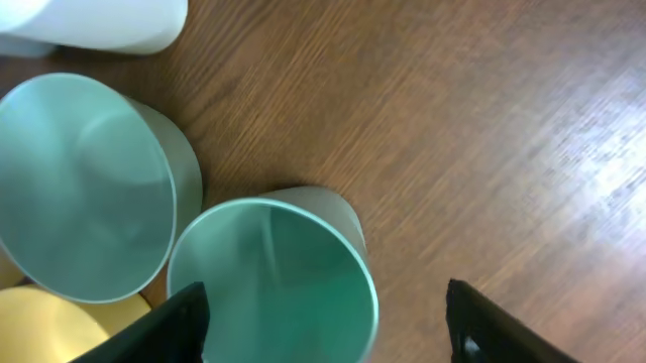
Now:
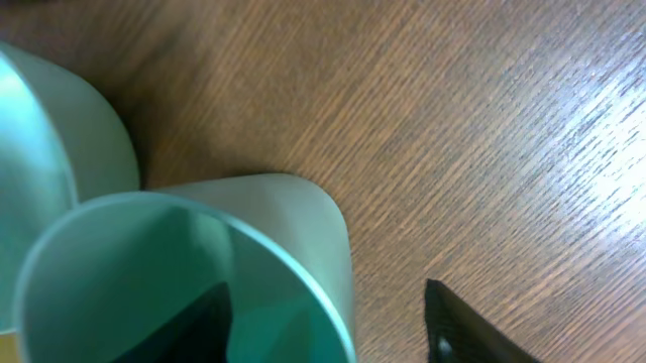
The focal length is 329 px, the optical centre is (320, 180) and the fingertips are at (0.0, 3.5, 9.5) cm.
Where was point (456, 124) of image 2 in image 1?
[440, 152]
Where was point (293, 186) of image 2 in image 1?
[324, 195]
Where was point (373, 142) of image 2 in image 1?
[380, 164]
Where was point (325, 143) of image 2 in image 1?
[344, 164]
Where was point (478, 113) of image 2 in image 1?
[456, 144]
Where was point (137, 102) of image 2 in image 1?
[202, 133]
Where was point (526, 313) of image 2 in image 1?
[494, 291]
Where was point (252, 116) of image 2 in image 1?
[290, 143]
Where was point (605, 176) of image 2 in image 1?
[546, 189]
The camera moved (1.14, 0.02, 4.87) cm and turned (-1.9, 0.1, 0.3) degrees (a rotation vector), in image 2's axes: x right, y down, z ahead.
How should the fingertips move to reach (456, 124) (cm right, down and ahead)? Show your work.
Same point in image 1: (440, 152)
Lens distortion: small
Corrected for the turn = (440, 152) rotated by (1.9, -0.1, -0.3) degrees = (440, 140)
Shift in x = 440 − 456 = -16 px
Pixels from centre = 440 − 320 = 120 px
Depth = (focal length × move right − pixels from centre × move ahead) ÷ shift = (329 × 1.14 − 120 × 4.87) ÷ (-16) = (375.06 − 584.4) ÷ (-16) = -209.34 ÷ (-16) = 13.1 cm
Right of the camera = (x − centre x) × depth ÷ focal length = (456 − 320) × 13.1 ÷ 329 = 5.4 cm
Down from the camera = (y − centre y) × depth ÷ focal length = (124 − 180) × 13.1 ÷ 329 = -2.2 cm
Offset = (right, down, depth) − fingertips = (5.4, -2.2, 13.1) − (0.0, 3.5, 9.5) = (5.4, -5.7, 3.6) cm
Would closing now pinch that exact spot? no
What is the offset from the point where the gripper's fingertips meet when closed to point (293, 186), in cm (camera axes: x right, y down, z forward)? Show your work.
Same point in image 1: (324, 195)
Lens distortion: small
Corrected for the turn = (324, 195) rotated by (1.9, -0.1, -0.3) degrees = (323, 184)
Shift in x = 323 − 293 = 30 px
Pixels from centre = 323 − 320 = 3 px
Depth = (focal length × move right − pixels from centre × move ahead) ÷ shift = (329 × 1.14 − 3 × 4.87) ÷ 30 = (375.06 − 14.61) ÷ 30 = 360.45 ÷ 30 = 12.0 cm
Right of the camera = (x − centre x) × depth ÷ focal length = (293 − 320) × 12.0 ÷ 329 = -1.0 cm
Down from the camera = (y − centre y) × depth ÷ focal length = (186 − 180) × 12.0 ÷ 329 = 0.2 cm
Offset = (right, down, depth) − fingertips = (-1.0, 0.2, 12.0) − (0.0, 3.5, 9.5) = (-1.0, -3.3, 2.5) cm
Would closing now pinch that exact spot? no
